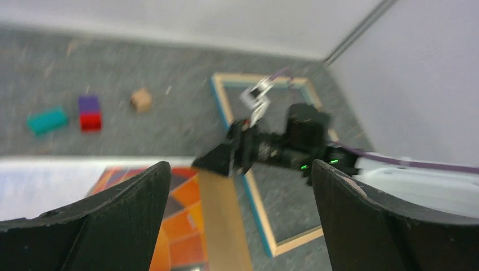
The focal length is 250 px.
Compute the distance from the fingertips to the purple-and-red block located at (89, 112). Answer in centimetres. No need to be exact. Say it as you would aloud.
Thirty-nine centimetres.
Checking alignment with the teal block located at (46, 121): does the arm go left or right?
Left.
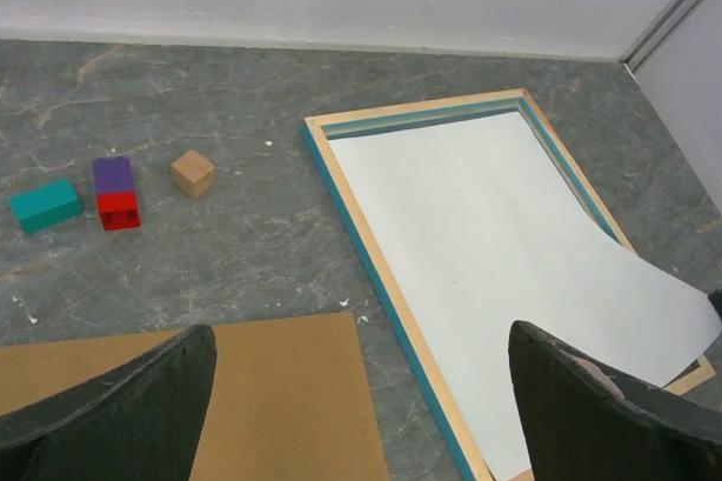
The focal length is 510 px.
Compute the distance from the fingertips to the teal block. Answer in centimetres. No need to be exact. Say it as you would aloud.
Forty centimetres.
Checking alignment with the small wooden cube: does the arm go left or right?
Left.
